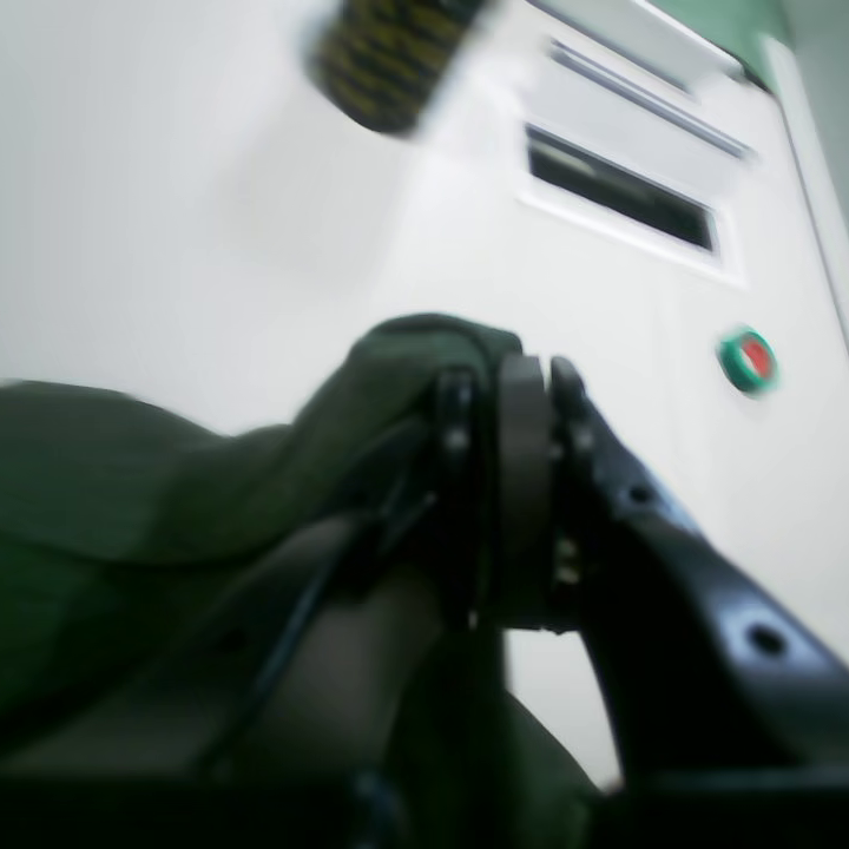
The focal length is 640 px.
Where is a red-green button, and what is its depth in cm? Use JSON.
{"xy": [745, 360], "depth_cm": 51.5}
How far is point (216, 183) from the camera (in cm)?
33.2
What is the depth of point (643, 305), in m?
0.490
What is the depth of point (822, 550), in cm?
49.7
